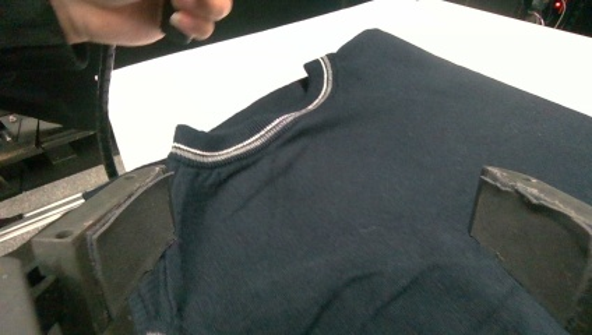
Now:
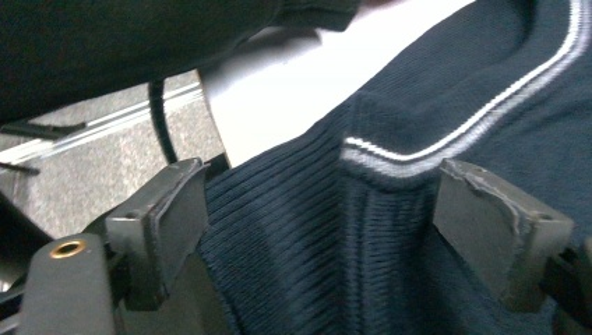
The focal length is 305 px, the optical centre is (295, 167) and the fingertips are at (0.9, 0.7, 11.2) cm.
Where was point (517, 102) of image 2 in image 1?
[277, 129]
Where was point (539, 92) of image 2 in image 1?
[288, 124]
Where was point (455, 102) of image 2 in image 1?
[244, 130]
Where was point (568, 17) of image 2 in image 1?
[323, 77]
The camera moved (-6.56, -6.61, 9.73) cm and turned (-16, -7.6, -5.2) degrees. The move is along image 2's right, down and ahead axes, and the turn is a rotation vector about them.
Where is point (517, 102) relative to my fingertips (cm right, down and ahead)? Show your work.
Match in image 1: (277, 129)
Lens distortion: small
Without the rotation = (277, 129) rotated by (16, 7.6, 5.2) degrees = (326, 37)
Shift in x = 326 − 517 = -191 px
Pixels from centre = 326 − 295 = 31 px
Depth = (focal length × move right − pixels from centre × move ahead) / shift = (305 × (-6.56) − 31 × 9.73) / (-191) = (-2000.8 − 301.63) / (-191) = -2302.43 / (-191) = 12.1 cm
Right of the camera = (x − centre x) × depth / focal length = (517 − 295) × 12.1 / 305 = 8.8 cm
Down from the camera = (y − centre y) × depth / focal length = (102 − 167) × 12.1 / 305 = -2.6 cm
Offset = (right, down, depth) − fingertips = (8.8, -2.6, 12.1) − (0.9, 0.7, 11.2) = (7.9, -3.3, 0.9) cm
Would closing now pinch that exact spot? no
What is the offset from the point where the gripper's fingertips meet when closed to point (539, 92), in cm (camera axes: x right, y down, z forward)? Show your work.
Match in image 1: (288, 124)
Lens distortion: small
Without the rotation = (288, 124) rotated by (16, 7.6, 5.2) degrees = (338, 32)
Shift in x = 338 − 539 = -201 px
Pixels from centre = 338 − 295 = 43 px
Depth = (focal length × move right − pixels from centre × move ahead) / shift = (305 × (-6.56) − 43 × 9.73) / (-201) = (-2000.8 − 418.39) / (-201) = -2419.19 / (-201) = 12.0 cm
Right of the camera = (x − centre x) × depth / focal length = (539 − 295) × 12.0 / 305 = 9.6 cm
Down from the camera = (y − centre y) × depth / focal length = (92 − 167) × 12.0 / 305 = -3.0 cm
Offset = (right, down, depth) − fingertips = (9.6, -3.0, 12.0) − (0.9, 0.7, 11.2) = (8.7, -3.7, 0.8) cm
Would closing now pinch that exact spot? no
